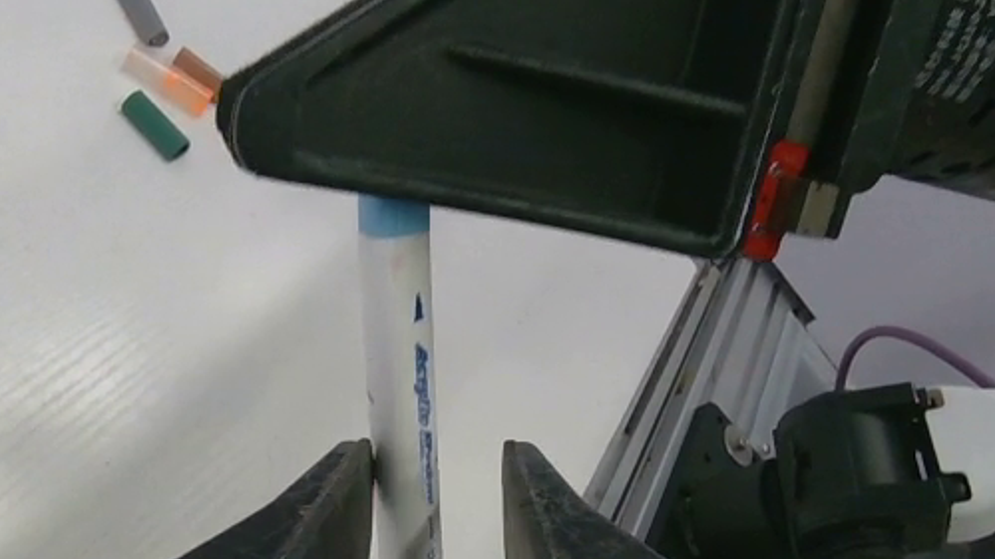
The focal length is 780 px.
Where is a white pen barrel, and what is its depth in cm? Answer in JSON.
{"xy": [397, 317], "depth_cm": 13.3}
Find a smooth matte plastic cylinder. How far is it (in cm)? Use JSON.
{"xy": [140, 110], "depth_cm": 33.5}
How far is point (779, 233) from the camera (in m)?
0.134
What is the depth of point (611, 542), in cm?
9.3
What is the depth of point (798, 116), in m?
0.131
